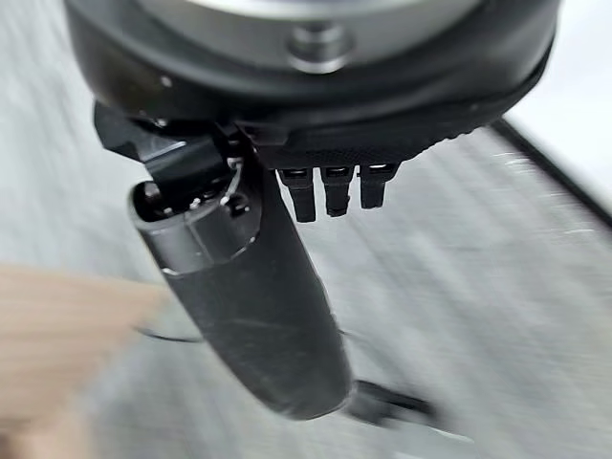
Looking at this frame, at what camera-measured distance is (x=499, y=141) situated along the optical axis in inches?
22.42

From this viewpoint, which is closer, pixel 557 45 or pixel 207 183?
pixel 207 183

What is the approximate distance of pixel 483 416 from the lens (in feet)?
1.60

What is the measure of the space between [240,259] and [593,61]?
2.403 feet

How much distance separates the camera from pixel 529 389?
1.570 ft

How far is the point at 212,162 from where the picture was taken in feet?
0.20

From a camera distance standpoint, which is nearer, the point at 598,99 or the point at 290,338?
the point at 290,338

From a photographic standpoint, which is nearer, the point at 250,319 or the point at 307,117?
the point at 307,117

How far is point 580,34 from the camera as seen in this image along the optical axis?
487 millimetres

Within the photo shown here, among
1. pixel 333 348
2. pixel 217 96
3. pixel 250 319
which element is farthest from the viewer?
pixel 333 348

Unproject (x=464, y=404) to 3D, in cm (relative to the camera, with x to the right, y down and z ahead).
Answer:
(28.0, 28.9, 49.8)

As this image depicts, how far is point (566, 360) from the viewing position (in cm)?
47.4

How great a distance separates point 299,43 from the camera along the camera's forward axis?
4.4 cm

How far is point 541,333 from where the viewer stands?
1.619ft

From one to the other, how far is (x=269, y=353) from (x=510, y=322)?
58.4cm

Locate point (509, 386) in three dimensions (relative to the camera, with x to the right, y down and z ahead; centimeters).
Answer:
(35.2, 25.2, 48.8)

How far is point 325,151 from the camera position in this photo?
2.70 inches

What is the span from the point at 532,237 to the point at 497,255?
0.222 feet

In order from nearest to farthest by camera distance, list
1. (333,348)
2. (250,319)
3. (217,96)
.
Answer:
(217,96) < (250,319) < (333,348)

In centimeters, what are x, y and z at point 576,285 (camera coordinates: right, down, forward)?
(47.6, 8.1, 49.5)

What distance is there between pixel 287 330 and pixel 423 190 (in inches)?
23.24

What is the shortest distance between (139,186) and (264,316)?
4.4 centimetres

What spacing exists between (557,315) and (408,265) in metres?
0.26
